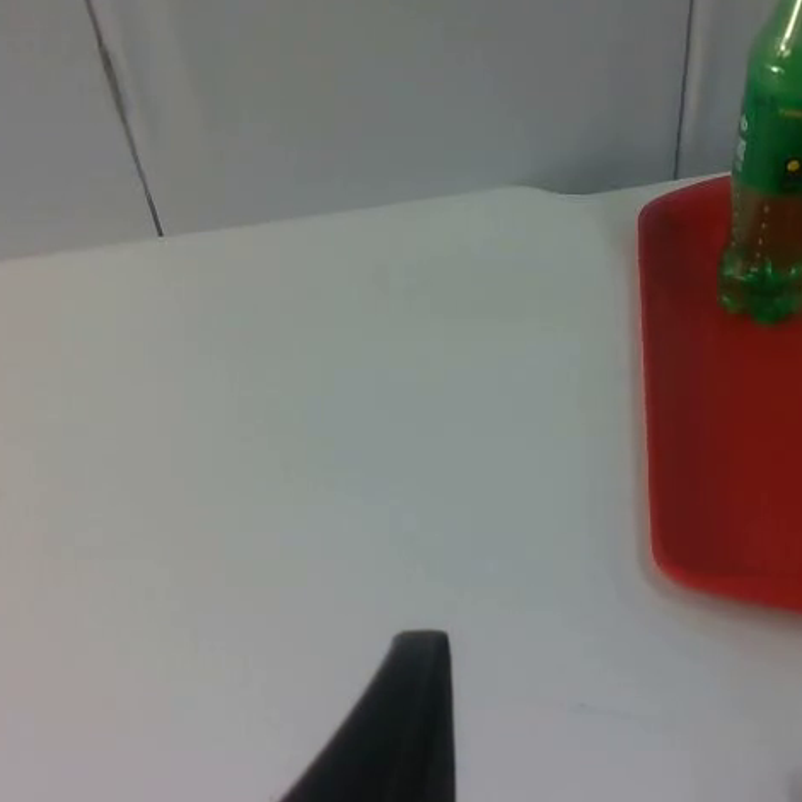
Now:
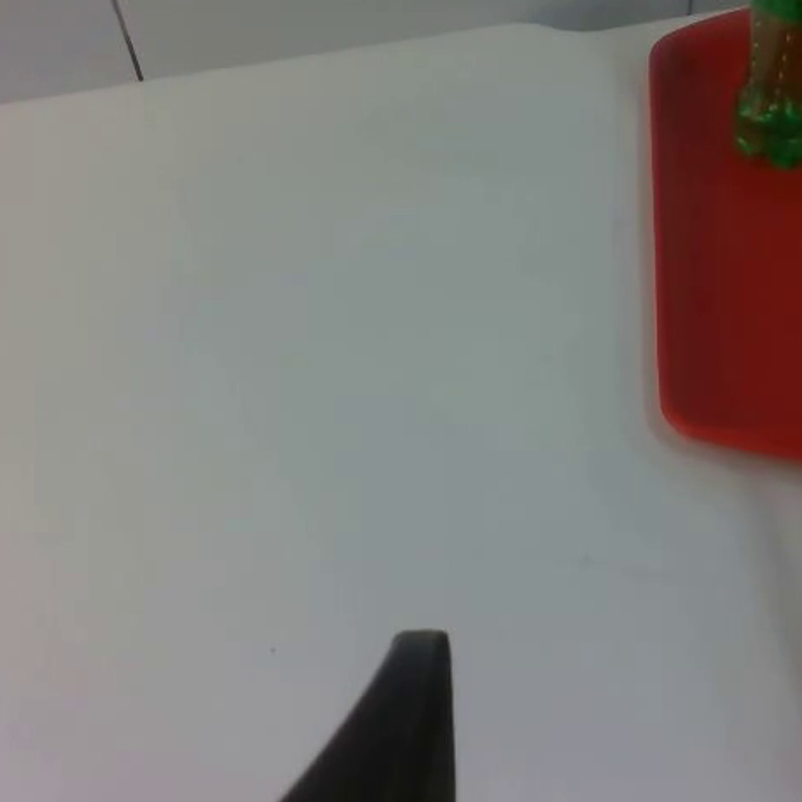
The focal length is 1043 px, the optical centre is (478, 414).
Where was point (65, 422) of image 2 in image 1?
[72, 566]
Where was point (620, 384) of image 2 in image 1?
[613, 532]
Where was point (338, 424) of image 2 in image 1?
[339, 569]
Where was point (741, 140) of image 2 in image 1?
[725, 298]
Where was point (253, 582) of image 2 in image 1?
[251, 730]
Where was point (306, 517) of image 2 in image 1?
[305, 663]
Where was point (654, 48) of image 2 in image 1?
[642, 212]
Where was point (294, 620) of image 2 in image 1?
[291, 769]
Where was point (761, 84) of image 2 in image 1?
[742, 248]
